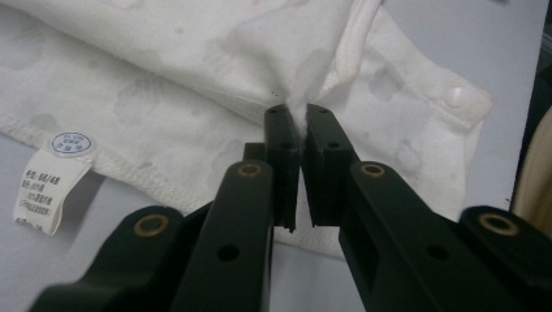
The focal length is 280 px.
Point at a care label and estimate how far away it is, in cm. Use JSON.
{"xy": [50, 189], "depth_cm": 9.6}
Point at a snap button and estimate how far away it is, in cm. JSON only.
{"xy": [455, 98], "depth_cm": 13.3}
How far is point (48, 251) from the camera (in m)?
0.092
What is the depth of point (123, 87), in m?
0.109
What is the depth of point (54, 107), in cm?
10.2
